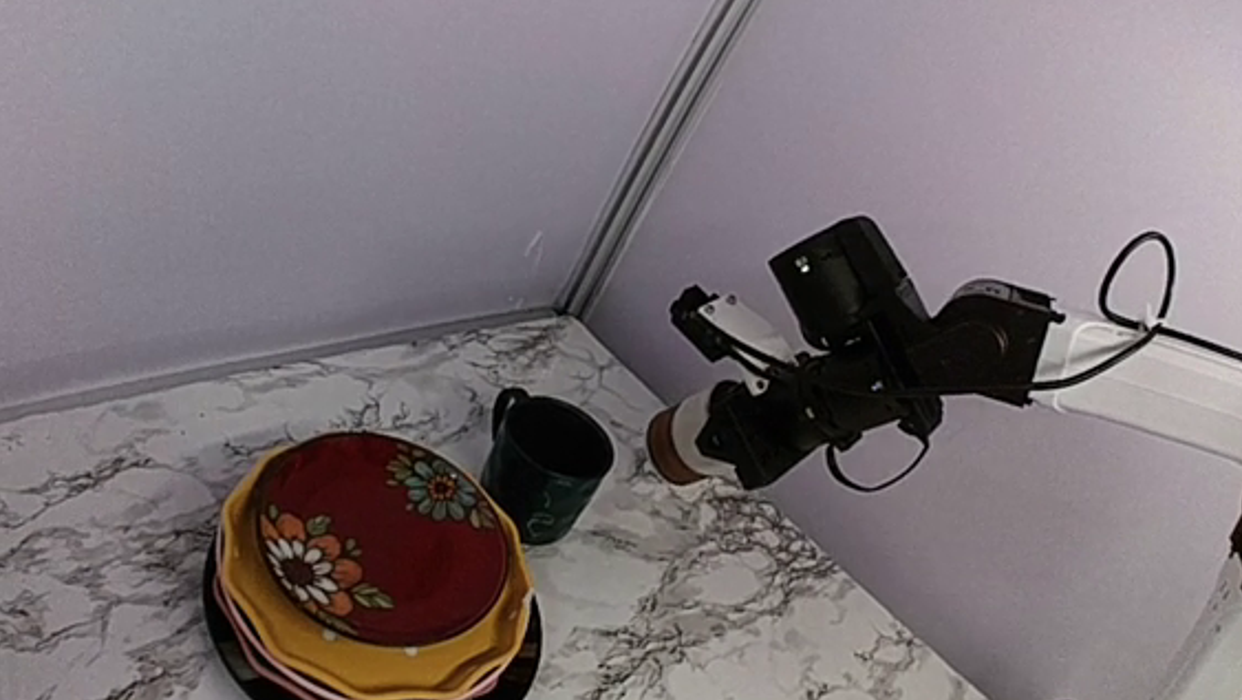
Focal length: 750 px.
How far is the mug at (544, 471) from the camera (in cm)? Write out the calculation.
True size ≈ 8.2 cm
Opposite edges: (495, 439), (589, 500)
Size in pixels = √((589 - 495)² + (500 - 439)²) = 112 px
Depth = focal length × true size / size in pixels = 750 × 8.2 / 112 = 54.9 cm
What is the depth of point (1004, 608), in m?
0.704
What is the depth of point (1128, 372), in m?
0.366
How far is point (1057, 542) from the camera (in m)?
0.668
